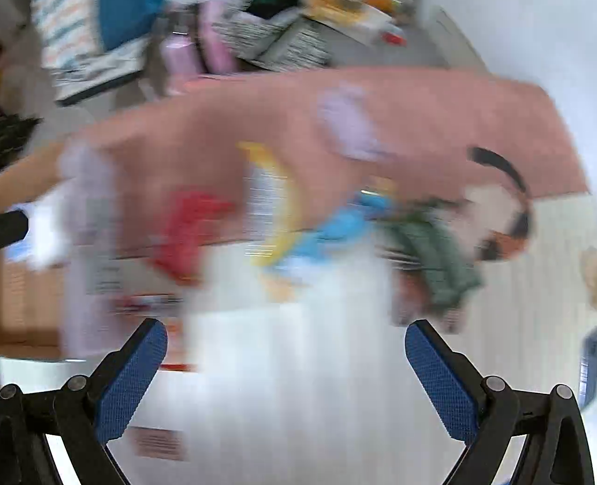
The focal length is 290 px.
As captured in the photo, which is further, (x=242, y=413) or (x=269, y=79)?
(x=269, y=79)

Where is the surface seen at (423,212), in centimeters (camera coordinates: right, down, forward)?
(14.8, -3.6, 31.7)

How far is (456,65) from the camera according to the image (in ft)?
2.34

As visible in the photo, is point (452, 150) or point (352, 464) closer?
point (352, 464)

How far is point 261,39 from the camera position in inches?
29.80

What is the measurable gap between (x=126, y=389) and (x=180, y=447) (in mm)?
306

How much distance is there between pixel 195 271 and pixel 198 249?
2.5 centimetres

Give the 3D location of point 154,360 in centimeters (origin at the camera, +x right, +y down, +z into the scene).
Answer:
(-5.3, 4.5, 9.1)

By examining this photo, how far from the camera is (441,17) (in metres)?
0.67

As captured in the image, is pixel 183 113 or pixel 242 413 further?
pixel 183 113

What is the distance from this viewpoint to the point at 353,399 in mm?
283

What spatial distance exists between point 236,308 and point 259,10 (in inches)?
38.67

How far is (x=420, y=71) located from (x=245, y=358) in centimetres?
46.6

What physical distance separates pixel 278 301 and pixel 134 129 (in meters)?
0.32

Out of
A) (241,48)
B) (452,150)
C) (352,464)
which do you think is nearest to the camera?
(352,464)

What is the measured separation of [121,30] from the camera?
0.65 metres

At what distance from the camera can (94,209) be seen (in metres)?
0.28

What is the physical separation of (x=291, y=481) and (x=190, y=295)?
0.27 meters

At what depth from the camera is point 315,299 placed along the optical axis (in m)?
0.30

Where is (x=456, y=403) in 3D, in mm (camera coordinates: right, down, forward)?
(47, 48, 66)

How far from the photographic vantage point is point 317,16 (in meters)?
0.75

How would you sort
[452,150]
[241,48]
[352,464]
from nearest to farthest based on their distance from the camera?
[352,464], [452,150], [241,48]

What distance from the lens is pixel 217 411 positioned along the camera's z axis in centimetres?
28.1
